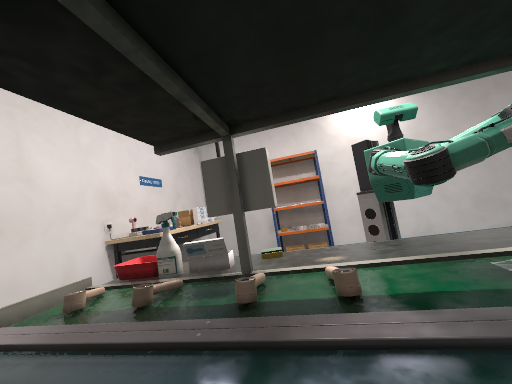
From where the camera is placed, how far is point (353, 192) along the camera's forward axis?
360.3 cm

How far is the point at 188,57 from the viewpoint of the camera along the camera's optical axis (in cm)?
38.6

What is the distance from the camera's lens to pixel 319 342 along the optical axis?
0.304 m

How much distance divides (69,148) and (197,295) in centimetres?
211.1

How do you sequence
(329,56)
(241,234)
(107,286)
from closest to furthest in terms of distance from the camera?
(329,56), (241,234), (107,286)

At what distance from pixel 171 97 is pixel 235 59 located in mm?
195

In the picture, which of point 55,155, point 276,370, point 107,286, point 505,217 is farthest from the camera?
point 505,217

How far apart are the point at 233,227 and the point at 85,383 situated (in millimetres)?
3791

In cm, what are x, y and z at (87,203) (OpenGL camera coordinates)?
(-160.8, -11.0, -192.1)

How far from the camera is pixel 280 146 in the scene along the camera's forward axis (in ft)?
12.933

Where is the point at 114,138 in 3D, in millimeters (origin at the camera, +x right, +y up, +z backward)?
(-1646, 622, -2341)

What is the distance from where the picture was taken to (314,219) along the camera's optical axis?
3728 millimetres

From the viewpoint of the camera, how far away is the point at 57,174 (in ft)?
5.649

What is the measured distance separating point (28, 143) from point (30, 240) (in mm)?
748

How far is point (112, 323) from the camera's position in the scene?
0.470 meters

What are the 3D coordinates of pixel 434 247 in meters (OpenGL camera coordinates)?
(0.610, -0.190, -0.688)

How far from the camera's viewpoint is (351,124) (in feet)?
12.043

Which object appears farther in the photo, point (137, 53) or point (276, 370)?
point (137, 53)

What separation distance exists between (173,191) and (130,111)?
2.911 metres

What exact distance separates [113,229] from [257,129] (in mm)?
2172

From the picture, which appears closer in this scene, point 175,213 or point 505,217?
point 175,213

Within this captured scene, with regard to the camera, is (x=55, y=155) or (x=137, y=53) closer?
(x=137, y=53)

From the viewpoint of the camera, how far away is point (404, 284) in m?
0.461
